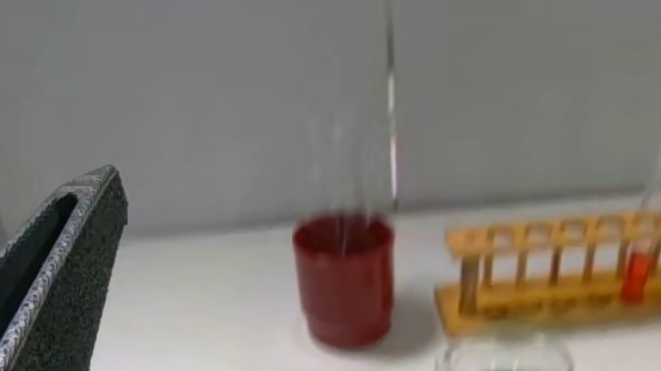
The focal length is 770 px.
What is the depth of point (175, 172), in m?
0.785
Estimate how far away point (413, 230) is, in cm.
76.3
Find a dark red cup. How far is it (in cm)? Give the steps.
Pixel: (345, 243)
Opposite edges: (343, 214), (343, 347)
Size in the image = 347 − 214 = 133 px
Real size ≈ 10.7 cm
Distance from the camera = focal length × real size / size in the image = 770 × 10.7 / 133 = 61.9 cm
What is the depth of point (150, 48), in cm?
71.7
